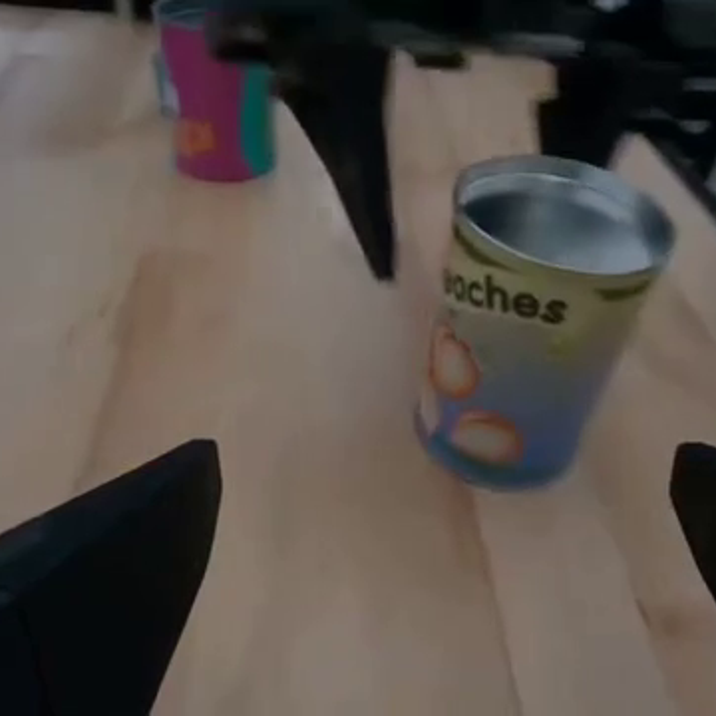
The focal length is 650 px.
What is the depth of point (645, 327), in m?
0.320
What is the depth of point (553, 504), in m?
0.236
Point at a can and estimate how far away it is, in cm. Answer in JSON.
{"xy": [561, 241], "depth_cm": 18.8}
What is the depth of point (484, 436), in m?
0.221
